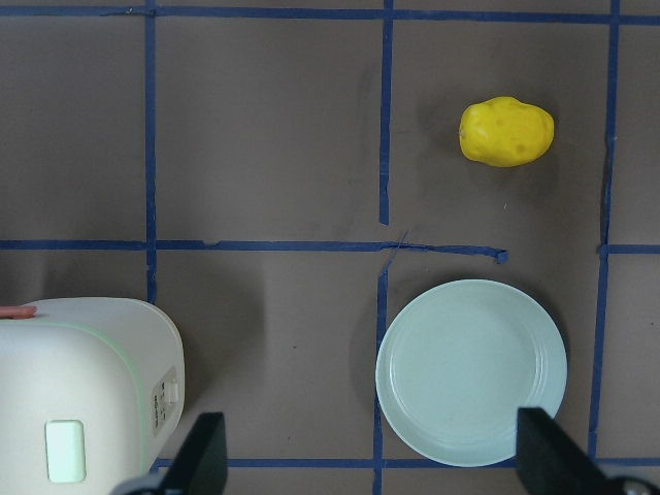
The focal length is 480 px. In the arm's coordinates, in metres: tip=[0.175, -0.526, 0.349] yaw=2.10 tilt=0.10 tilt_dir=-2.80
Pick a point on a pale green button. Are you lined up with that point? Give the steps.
Pale green button: pixel (65, 437)
Spot straight below the gripper: (338, 298)
Gap right in the image ≈ -0.193 m
Gap up in the image ≈ -0.070 m
Image right, in the arm's axes = (cos(yaw), sin(yaw)) = (cos(2.10), sin(2.10)) = (-0.505, 0.863)
Image up, in the arm's axes = (-sin(yaw), cos(yaw)) = (-0.863, -0.505)
Move = gap right · image right + gap up · image up = -0.193 · (-0.505, 0.863) + (-0.070) · (-0.863, -0.505) = (0.158, -0.131) m
Goal = tip + move = (0.175, -0.526) + (0.158, -0.131) = (0.333, -0.657) m
Distance to move = √(0.158² + (-0.131)²) = 0.205 m
Lined up (within 0.02 m)? 0.205 ≥ 0.02, so no
